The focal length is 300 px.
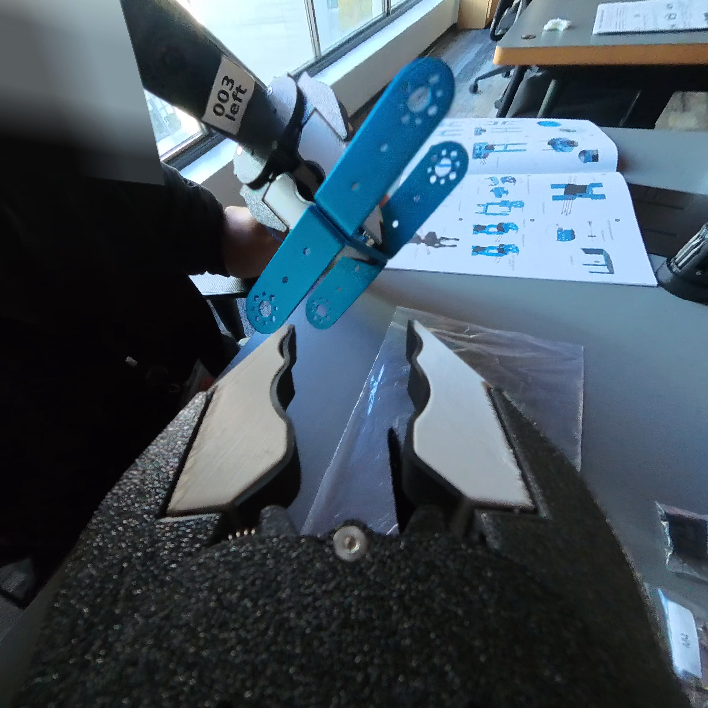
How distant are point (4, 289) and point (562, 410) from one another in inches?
18.07

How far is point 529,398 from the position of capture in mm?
253

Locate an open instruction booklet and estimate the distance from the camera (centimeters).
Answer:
[536, 214], 37.5 centimeters

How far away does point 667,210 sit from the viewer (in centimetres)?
35.0

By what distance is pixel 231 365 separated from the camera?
0.316m

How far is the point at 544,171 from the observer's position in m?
0.423

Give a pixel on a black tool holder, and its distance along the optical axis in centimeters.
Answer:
(690,260), 27.1 centimeters

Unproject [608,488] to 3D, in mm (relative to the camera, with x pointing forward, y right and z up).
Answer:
(209, 180, -95)

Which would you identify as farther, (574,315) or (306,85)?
(574,315)

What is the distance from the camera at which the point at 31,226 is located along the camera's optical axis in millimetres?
254

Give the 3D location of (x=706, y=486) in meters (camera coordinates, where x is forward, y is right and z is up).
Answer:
(0.203, 0.240, -0.090)

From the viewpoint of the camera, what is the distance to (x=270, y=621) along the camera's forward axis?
0.141 feet

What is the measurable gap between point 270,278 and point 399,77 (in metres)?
0.092

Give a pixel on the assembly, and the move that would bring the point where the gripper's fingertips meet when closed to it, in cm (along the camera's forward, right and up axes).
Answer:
[344,191], offset (-3.1, -0.3, 5.1)

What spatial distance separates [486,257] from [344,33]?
128.57 inches

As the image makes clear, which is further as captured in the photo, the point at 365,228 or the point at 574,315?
the point at 574,315

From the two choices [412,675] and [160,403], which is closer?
[412,675]

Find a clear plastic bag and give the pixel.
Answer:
(498, 382)

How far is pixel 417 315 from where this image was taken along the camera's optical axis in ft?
1.040

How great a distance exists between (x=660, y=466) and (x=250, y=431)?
11.30 inches

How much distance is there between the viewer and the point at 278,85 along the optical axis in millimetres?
199
